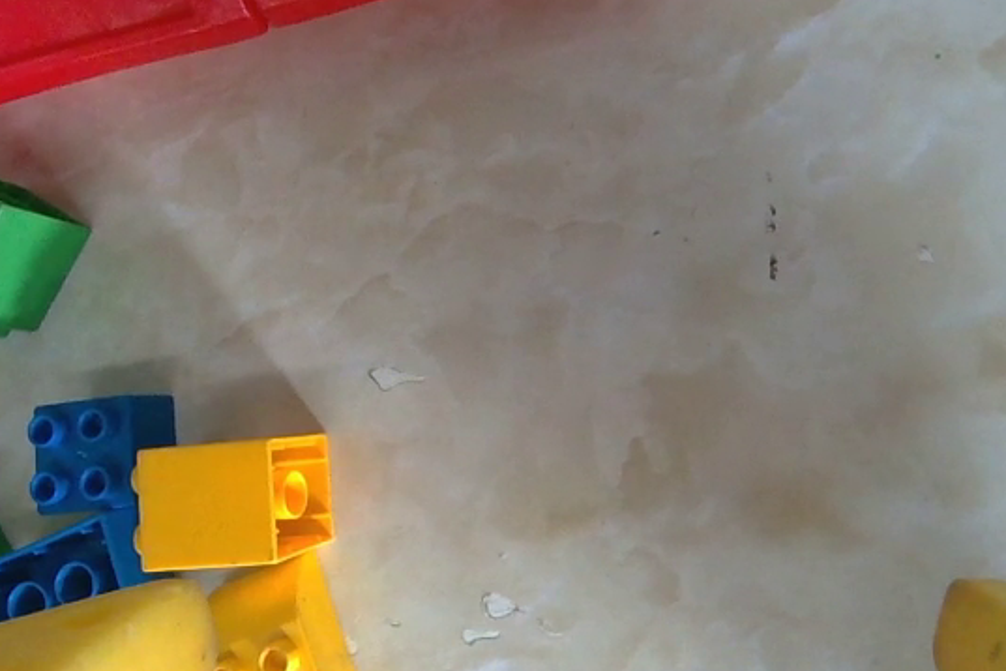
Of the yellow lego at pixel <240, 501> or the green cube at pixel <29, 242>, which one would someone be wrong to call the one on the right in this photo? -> The green cube
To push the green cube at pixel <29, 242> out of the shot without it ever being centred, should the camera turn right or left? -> Right
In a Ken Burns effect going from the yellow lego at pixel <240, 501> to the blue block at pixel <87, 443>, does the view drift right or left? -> Left
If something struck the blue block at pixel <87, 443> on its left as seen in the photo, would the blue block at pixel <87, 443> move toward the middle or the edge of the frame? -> The middle
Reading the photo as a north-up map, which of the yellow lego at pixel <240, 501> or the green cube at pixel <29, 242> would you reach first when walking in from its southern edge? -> The yellow lego
